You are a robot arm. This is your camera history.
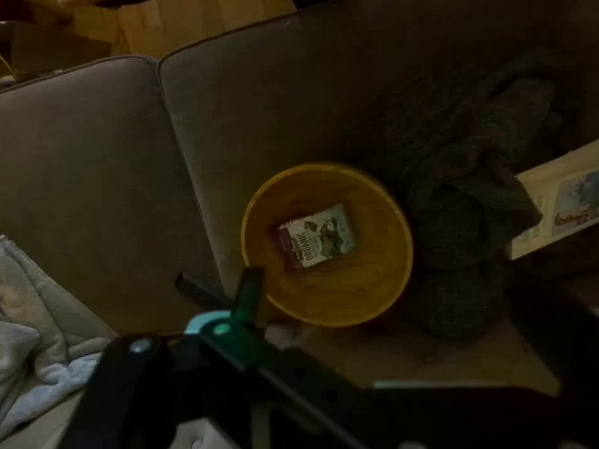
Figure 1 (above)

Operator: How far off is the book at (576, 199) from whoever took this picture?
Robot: Approx. 0.686 meters
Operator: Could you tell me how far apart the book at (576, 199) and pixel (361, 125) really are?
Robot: Approx. 0.344 meters
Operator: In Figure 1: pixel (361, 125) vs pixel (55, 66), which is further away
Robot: Pixel (55, 66)
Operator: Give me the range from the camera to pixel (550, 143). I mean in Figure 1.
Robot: Approx. 0.706 meters
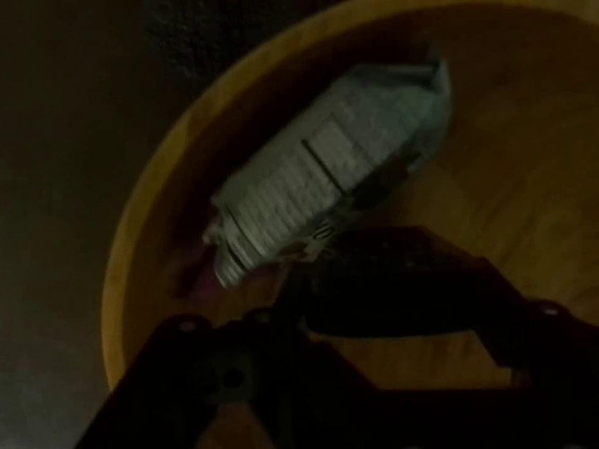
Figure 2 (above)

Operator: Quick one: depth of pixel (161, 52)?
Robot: Approx. 0.227 meters
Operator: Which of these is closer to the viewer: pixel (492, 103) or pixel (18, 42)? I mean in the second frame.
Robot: Pixel (492, 103)
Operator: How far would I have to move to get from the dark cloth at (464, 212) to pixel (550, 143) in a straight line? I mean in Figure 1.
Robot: Approx. 0.199 meters
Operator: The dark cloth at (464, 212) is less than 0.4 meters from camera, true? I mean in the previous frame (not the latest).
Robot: Nope
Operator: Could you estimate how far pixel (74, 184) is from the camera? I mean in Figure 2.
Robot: Approx. 0.311 meters
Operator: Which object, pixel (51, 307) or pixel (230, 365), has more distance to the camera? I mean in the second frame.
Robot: Pixel (51, 307)
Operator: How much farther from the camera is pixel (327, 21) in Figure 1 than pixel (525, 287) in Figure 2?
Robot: 0.486 meters
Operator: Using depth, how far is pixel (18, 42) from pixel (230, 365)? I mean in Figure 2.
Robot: Approx. 0.280 meters
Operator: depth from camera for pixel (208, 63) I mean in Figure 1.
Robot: Approx. 0.852 meters
